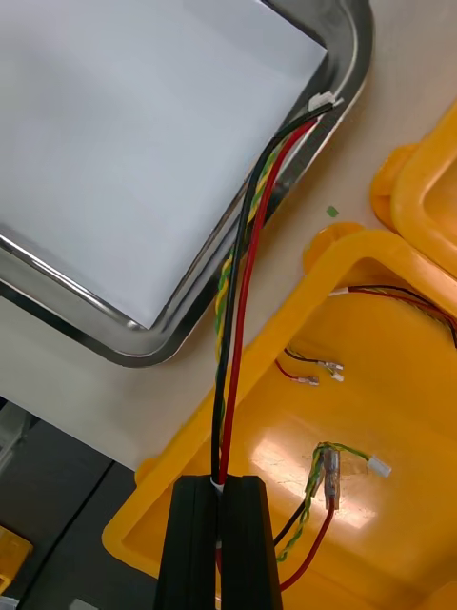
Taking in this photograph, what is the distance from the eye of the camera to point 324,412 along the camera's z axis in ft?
0.985

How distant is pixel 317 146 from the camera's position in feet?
0.669

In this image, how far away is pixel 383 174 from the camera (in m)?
0.222

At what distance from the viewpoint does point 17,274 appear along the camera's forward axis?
0.850ft

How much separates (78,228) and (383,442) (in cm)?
29.0

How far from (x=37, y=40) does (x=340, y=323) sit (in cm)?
26.5

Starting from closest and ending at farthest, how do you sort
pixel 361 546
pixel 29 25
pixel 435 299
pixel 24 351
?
pixel 435 299 < pixel 29 25 < pixel 24 351 < pixel 361 546

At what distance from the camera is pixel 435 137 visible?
0.551 feet

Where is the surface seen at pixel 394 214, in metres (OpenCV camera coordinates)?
(0.084, -0.043, 0.181)

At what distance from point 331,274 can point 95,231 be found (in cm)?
16.4

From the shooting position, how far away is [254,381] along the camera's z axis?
22.2cm

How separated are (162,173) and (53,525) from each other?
5.704 feet

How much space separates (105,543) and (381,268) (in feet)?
0.949

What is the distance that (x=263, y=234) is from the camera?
25.9 centimetres

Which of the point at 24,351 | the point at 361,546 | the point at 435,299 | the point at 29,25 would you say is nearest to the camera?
the point at 435,299

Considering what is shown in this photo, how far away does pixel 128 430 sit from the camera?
1.093ft

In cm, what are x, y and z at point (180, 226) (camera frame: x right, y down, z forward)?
(-2.7, -5.3, 25.6)

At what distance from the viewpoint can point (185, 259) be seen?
0.264 metres

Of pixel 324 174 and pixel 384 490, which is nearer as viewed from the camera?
pixel 324 174

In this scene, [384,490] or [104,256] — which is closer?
[104,256]

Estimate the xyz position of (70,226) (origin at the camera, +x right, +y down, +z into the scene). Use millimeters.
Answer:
(-105, -55, 262)
